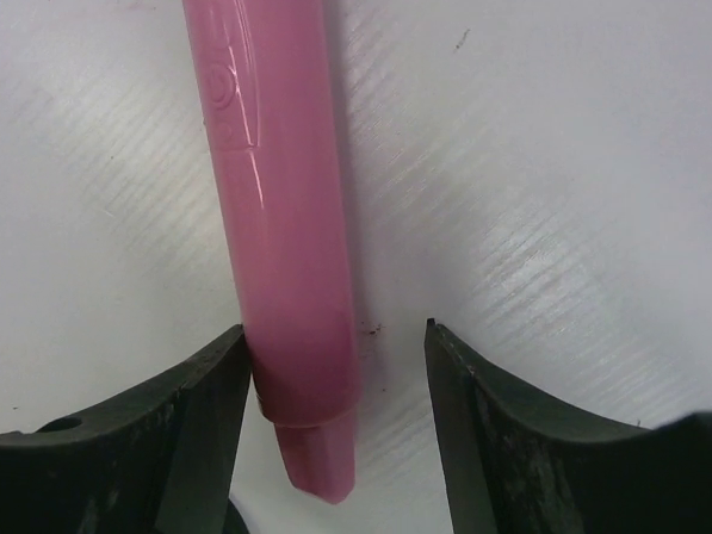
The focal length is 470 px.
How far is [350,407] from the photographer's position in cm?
13.6

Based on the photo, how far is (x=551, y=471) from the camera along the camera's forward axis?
0.05 metres

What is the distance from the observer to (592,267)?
0.466 ft

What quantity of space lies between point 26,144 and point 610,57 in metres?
0.18

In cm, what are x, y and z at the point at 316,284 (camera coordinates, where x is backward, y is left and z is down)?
(-12.1, 1.0, 0.4)

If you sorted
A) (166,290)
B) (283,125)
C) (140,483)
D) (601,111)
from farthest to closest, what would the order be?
1. (166,290)
2. (601,111)
3. (283,125)
4. (140,483)

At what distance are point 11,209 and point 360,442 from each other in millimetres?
143

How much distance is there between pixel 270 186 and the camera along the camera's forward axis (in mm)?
112

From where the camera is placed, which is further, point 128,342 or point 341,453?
point 128,342

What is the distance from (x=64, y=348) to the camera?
0.544ft

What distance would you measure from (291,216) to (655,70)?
108mm

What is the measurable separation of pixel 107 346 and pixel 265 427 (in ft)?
0.20

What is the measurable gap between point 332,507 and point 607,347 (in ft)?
0.36

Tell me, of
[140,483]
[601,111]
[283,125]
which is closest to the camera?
[140,483]

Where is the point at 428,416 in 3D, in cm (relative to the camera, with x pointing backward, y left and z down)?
(-15.8, -2.5, 5.1)

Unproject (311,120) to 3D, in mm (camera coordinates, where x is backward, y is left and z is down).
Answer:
(-113, 11, -35)

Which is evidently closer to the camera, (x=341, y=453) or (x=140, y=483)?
(x=140, y=483)

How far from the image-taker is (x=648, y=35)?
127 millimetres

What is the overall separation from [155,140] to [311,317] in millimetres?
77

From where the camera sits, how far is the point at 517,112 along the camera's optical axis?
0.441 ft

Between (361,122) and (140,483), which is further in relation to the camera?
(361,122)

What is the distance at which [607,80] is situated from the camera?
5.13 inches

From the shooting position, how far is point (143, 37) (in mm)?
140
